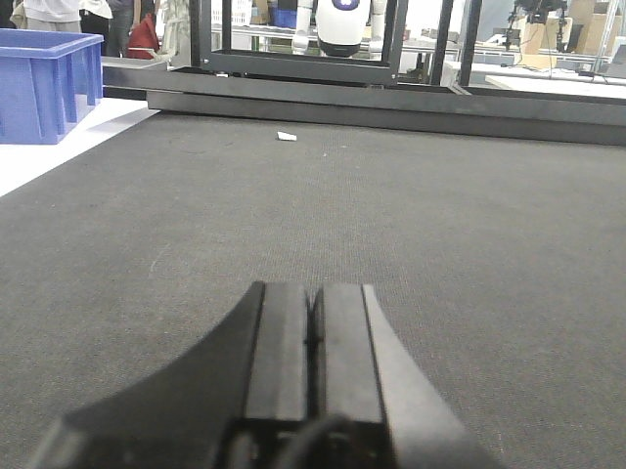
Measured from the camera, the farther of the spot at pixel <407, 108> and the spot at pixel <118, 193> is the spot at pixel <407, 108>.
In camera coordinates, the spot at pixel <340, 178> has a depth of 27.1 inches.
The direct distance between the spot at pixel <407, 108> and the spot at pixel <32, 225> works out to 28.9 inches.
A straight line from the spot at pixel <340, 178> to the spot at pixel <264, 139> would be 9.1 inches long.
The spot at pixel <94, 326> is at a depth of 13.4 inches.
Between the spot at pixel <32, 225> and the spot at pixel <269, 274>, the greater distance from the camera belongs to the spot at pixel <32, 225>.
The spot at pixel <264, 139> appears at a camera distance of 34.1 inches.
